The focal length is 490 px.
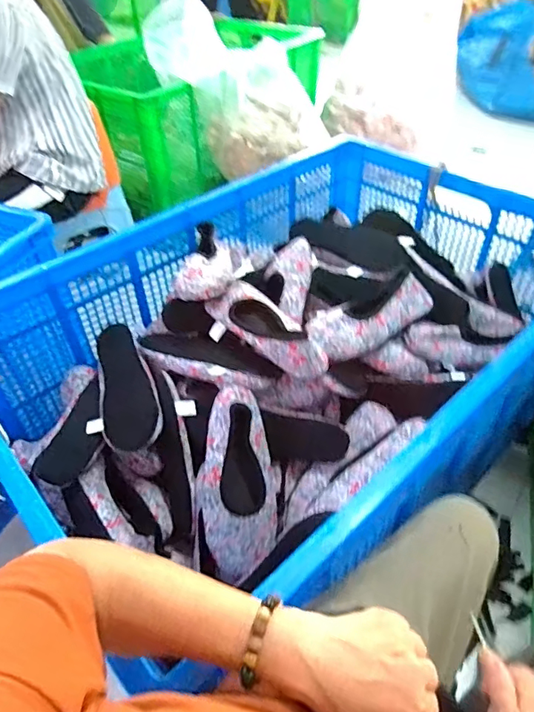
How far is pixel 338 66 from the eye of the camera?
2067mm

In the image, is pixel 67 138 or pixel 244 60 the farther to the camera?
pixel 244 60

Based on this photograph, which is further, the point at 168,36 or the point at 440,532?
the point at 168,36

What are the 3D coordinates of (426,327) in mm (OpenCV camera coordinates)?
(284, -51, 870)

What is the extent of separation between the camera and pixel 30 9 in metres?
1.205

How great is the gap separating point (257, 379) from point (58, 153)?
101.4 cm

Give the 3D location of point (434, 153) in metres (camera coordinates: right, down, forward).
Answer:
(0.757, -0.914, 2.208)

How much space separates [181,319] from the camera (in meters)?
0.900

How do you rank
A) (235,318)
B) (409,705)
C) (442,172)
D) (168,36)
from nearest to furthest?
1. (409,705)
2. (235,318)
3. (442,172)
4. (168,36)

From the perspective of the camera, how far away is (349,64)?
2.013 metres

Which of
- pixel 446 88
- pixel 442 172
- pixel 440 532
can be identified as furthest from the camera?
pixel 446 88

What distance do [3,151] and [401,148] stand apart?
1.536 metres

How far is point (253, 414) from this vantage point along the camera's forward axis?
734 mm

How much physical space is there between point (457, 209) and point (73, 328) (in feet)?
2.813

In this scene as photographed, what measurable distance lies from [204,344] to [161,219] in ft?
0.823

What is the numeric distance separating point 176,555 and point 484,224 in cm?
91.4

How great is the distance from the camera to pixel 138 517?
0.801 metres

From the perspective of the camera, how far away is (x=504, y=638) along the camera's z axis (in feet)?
2.847

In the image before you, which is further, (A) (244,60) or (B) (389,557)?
(A) (244,60)

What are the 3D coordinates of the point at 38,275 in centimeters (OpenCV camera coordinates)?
(-38.6, -13.6, 82.9)

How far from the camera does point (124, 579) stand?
1.172ft

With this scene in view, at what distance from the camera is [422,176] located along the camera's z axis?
1.153m

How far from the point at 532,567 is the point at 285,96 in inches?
67.14
